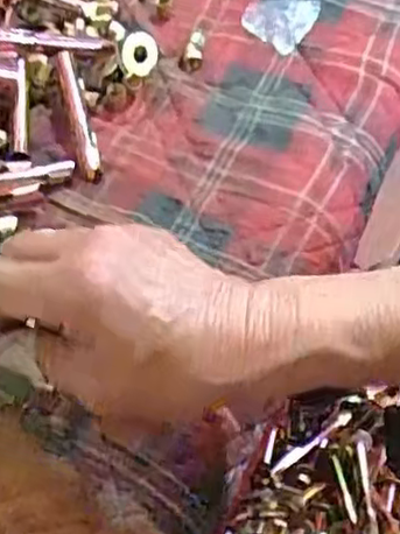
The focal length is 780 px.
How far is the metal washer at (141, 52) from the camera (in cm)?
47.2
